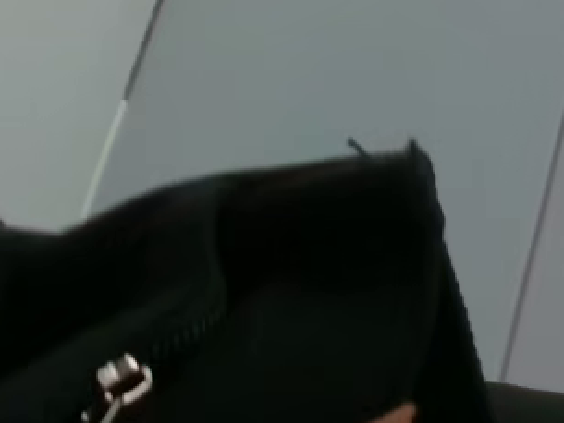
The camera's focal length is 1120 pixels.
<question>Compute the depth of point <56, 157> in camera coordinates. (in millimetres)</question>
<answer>870 millimetres</answer>
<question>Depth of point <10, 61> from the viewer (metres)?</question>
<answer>0.835 metres</answer>
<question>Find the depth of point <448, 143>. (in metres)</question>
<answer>0.723 metres</answer>
